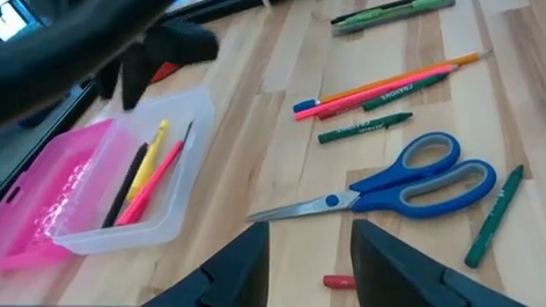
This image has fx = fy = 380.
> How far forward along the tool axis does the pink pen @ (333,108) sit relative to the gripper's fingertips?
11.5 inches
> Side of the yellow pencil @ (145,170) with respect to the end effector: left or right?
Left
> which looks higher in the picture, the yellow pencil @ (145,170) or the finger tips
The yellow pencil @ (145,170)
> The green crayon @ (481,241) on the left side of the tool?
No
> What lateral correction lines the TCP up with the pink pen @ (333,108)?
1.8 inches to the right
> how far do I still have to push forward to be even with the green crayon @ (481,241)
4.3 inches
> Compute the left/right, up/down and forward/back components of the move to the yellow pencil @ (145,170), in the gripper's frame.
6.3 inches to the left, 3.4 inches down and 11.9 inches forward
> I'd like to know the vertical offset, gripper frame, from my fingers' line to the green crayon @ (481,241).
2.5 inches down
